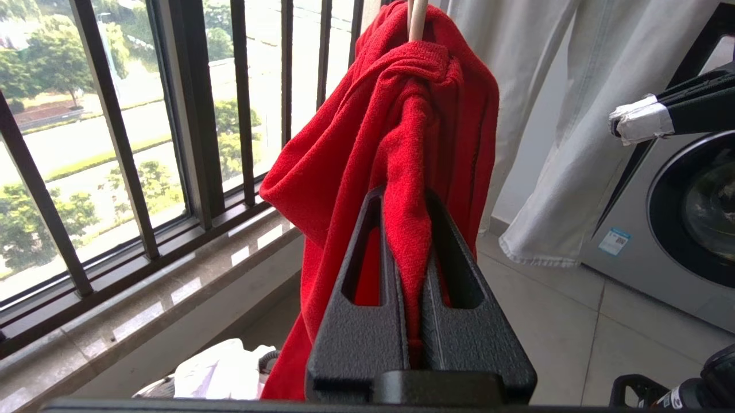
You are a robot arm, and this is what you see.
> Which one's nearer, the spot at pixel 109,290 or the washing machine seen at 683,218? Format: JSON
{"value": "spot at pixel 109,290"}
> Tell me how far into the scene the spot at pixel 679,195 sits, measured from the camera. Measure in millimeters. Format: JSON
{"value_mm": 1141}
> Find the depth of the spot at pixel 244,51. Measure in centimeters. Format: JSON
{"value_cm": 74.2}
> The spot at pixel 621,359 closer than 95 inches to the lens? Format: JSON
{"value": true}
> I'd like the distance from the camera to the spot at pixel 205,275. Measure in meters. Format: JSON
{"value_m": 0.827}
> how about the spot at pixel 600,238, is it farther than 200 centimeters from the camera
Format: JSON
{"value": false}
